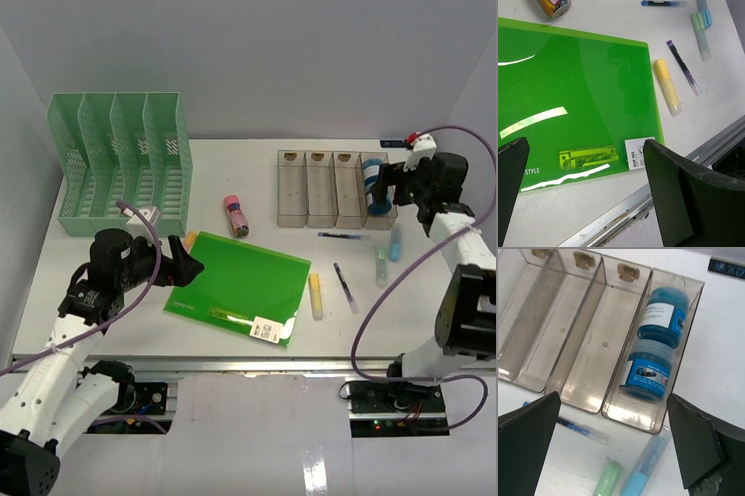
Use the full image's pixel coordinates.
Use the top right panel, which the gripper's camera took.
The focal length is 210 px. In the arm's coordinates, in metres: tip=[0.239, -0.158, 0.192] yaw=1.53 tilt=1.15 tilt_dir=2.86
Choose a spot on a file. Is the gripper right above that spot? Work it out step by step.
File: at (564, 90)
Going straight down, the gripper lands at: (531, 153)
Offset right in the image ~ 0.045 m
Offset up in the image ~ 0.098 m
Image right, in the arm's axes = (cos(yaw), sin(yaw)) = (cos(1.53), sin(1.53)) = (0.041, 0.999)
Image up, in the arm's axes = (-sin(yaw), cos(yaw)) = (-0.999, 0.041)
Move = offset right * image right + offset up * image up = 0.045 * (0.041, 0.999) + 0.098 * (-0.999, 0.041) = (-0.096, 0.049) m
Target = tip + move = (0.239, -0.158) + (-0.096, 0.049) = (0.143, -0.109) m
Distance to move = sqrt((-0.096)**2 + 0.049**2) = 0.108 m
Lined up (within 0.02 m)? 0.108 >= 0.02, so no
